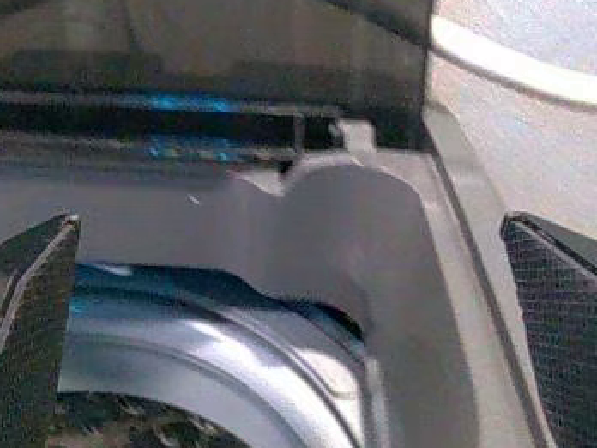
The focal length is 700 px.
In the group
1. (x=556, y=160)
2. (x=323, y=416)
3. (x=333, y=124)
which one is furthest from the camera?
(x=556, y=160)

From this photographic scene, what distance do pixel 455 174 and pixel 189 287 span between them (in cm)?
21.6

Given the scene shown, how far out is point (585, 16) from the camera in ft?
1.656

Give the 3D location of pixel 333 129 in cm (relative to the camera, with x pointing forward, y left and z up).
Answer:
(36.4, -1.8, 5.0)

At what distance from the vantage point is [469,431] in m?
0.214

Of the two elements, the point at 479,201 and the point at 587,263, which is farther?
the point at 479,201

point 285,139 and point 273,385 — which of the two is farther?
point 273,385

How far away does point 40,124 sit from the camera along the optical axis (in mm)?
368

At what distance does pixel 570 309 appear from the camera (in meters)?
0.099

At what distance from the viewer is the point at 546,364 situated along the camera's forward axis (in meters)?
0.107

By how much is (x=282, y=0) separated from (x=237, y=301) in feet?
0.665

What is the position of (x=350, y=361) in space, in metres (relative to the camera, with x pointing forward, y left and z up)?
(0.426, -0.029, -0.079)

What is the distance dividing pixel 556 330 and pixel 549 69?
0.301 metres

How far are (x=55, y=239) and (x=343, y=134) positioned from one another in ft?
0.906

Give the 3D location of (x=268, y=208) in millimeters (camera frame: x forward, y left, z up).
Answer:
(366, 16, 9)

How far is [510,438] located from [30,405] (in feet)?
0.504

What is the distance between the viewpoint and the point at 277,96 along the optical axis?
0.374 meters

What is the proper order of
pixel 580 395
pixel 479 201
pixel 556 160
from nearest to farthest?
pixel 580 395 < pixel 479 201 < pixel 556 160

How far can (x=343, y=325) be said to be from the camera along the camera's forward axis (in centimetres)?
45.5

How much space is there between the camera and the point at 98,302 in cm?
48.1

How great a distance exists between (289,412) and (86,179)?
0.623 feet

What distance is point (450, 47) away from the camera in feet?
1.201

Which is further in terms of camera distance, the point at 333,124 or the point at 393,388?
the point at 333,124
